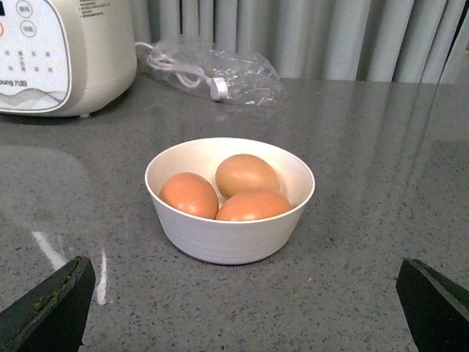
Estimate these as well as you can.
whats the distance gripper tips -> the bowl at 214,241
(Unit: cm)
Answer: Approximately 13.2 centimetres.
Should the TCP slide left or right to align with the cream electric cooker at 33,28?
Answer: Looks like left.
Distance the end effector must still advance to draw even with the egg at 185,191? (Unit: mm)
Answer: About 144 millimetres.
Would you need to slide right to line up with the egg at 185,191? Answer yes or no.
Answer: No.
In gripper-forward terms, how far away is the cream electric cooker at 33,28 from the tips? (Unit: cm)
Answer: Still 34.0 centimetres.
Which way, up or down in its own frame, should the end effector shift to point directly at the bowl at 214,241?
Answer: It's down in the gripper's frame.
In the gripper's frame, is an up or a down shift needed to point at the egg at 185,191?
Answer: You'd move down.
